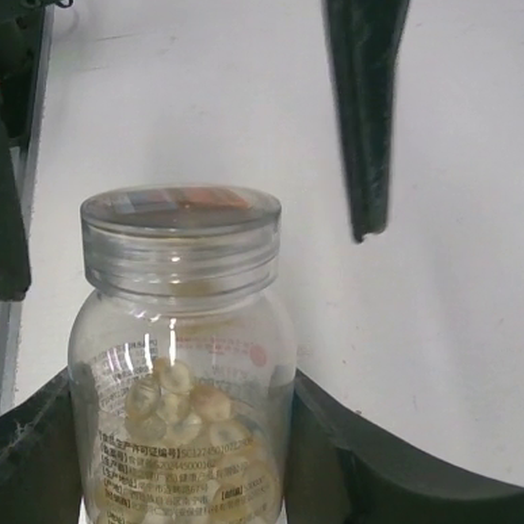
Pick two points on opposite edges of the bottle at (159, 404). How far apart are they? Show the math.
Physical size ≈ 4.6 cm
Edges: (73, 404), (289, 404)
Size in the image = 289 - 73 = 216 px
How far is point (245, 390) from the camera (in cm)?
10.2
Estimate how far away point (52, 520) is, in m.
0.102
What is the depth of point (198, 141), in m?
0.446
